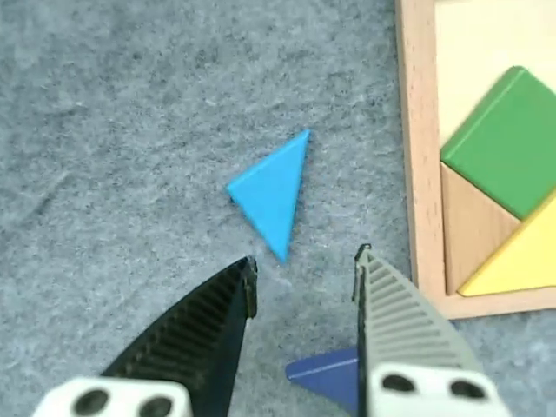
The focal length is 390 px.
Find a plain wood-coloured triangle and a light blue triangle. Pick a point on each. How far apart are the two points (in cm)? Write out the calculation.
Plain wood-coloured triangle: pixel (478, 225), depth ≈ 13.1 cm
Light blue triangle: pixel (265, 191), depth ≈ 13.2 cm
Offset in the image plane ≈ 7.1 cm
Depth offset = 13.2 - 13.1 = 0.1 cm
Total distance = sqrt(offset in the image plane^2 + depth offset^2) = sqrt(7.1^2 + 0.1^2) = 7.1 cm
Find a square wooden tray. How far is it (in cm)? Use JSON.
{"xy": [453, 41], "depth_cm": 12.2}
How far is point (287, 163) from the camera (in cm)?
13.0
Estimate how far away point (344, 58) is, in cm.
12.8
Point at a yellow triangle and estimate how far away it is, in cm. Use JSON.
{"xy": [524, 262], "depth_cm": 13.3}
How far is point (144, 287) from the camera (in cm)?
15.4
